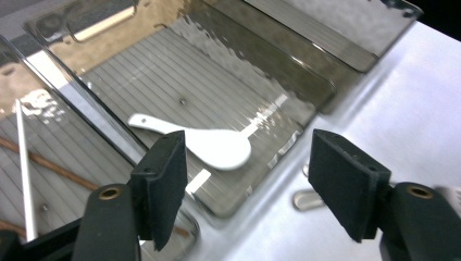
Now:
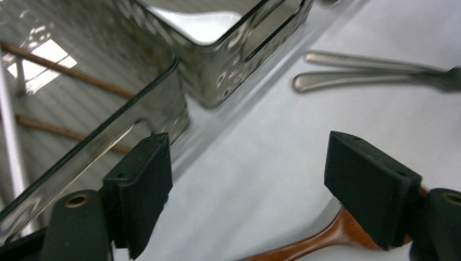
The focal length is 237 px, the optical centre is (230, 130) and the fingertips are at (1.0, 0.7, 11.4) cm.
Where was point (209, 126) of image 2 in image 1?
[216, 246]
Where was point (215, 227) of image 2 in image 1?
out of view
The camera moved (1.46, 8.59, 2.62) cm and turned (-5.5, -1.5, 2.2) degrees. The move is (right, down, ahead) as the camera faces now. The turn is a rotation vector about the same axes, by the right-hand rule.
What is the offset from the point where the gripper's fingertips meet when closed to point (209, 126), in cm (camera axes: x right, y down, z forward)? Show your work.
Same point in image 1: (216, 246)
Lens distortion: small
Without the rotation = (216, 246) rotated by (5.5, 1.5, -2.2) degrees = (227, 219)
Disparity in y = 219 − 126 = 93 px
Pixels from centre = 219 − 130 = 89 px
Depth = (focal length × move down − pixels from centre × move ahead) ÷ disparity = (237 × 8.59 − 89 × 2.62) ÷ 93 = (2035.83 − 233.18) ÷ 93 = 1802.65 ÷ 93 = 19.4 cm
Right of the camera = (x − centre x) × depth ÷ focal length = (209 − 230) × 19.4 ÷ 237 = -1.7 cm
Down from the camera = (y − centre y) × depth ÷ focal length = (126 − 130) × 19.4 ÷ 237 = -0.3 cm
From the fingertips = (right, down, depth) − fingertips = (-1.7, -0.3, 19.4) − (1.0, 0.7, 11.4) = (-2.7, -1.0, 8.0) cm
Between the fingers? no
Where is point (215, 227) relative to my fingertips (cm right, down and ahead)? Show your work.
Same point in image 1: out of view, so can't triangulate
Depth ≈ 16.3 cm
Right of the camera = (x − centre x) × depth ÷ focal length = (215 − 230) × 16.3 ÷ 237 = -1.0 cm
Down from the camera = (y − centre y) × depth ÷ focal length = (227 − 130) × 16.3 ÷ 237 = 6.7 cm
From the fingertips = (right, down, depth) − fingertips = (-1.0, 6.7, 16.3) − (1.0, 0.7, 11.4) = (-2.0, 6.0, 4.9) cm
Between the fingers? no
